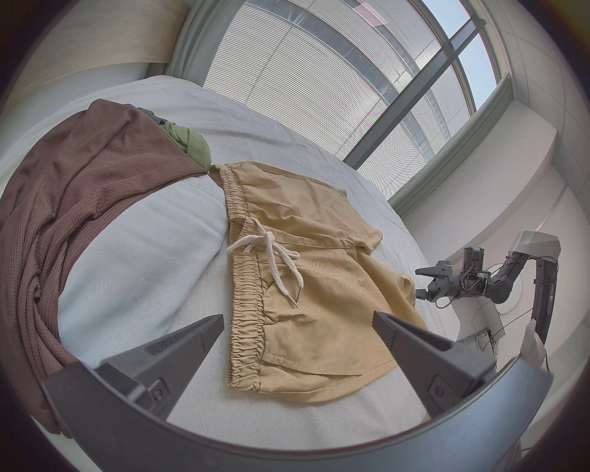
- Which object lies further away from the lens, the surface at [401, 198] or the surface at [203, 215]?
- the surface at [401, 198]
- What's the as-the-crow-flies distance from the surface at [363, 123] to the surface at [401, 198]? Roughly is fine. Write numbers in words.
- ninety-four centimetres
- Which one is more distant from the lens: the surface at [303, 91] or the surface at [408, 137]?
- the surface at [408, 137]
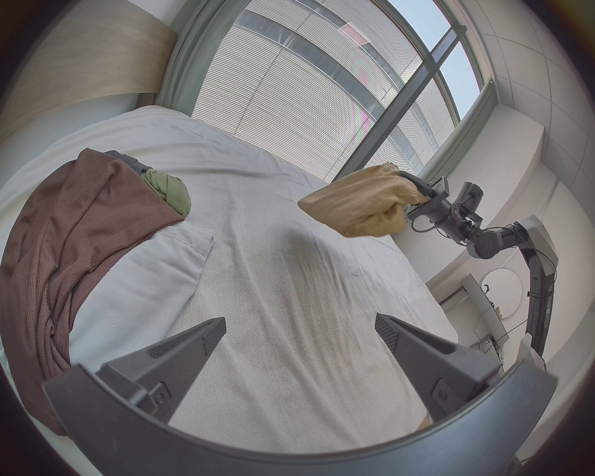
- Which object lies further away from the lens, the surface at [307, 275] or the surface at [190, 257]?
- the surface at [307, 275]
- What's the as-the-crow-flies distance from the surface at [379, 261] to the surface at [226, 145]? Roughly is fine. Write numbers in words.
- ninety centimetres
- Which one is more distant from the lens: the surface at [407, 270] or the surface at [226, 145]?
- the surface at [407, 270]
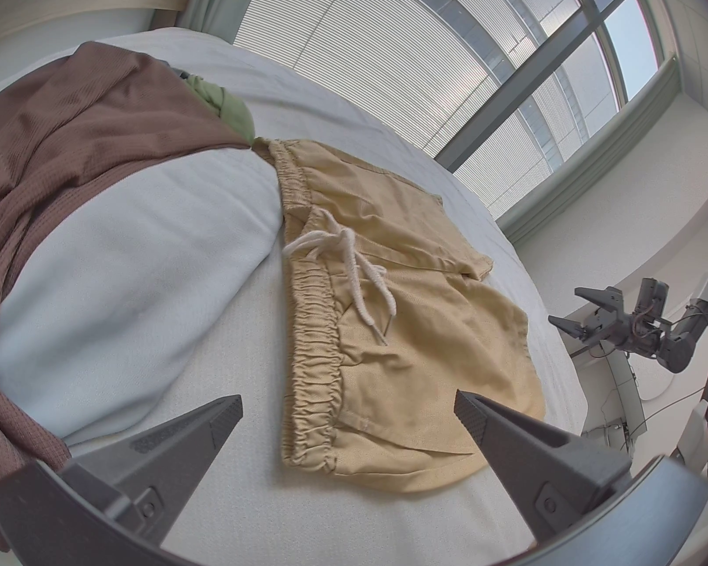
- Which object lies further away from the lens, the surface at [292, 437] or the surface at [395, 347]?
- the surface at [395, 347]
- What's the as-the-crow-flies distance from the surface at [386, 131] to the surface at [292, 437]? Roughly is fine. Write numbers in words.
- ninety-eight centimetres
- Which one is more distant from the lens: the surface at [409, 365] or the surface at [525, 426]?
- the surface at [409, 365]
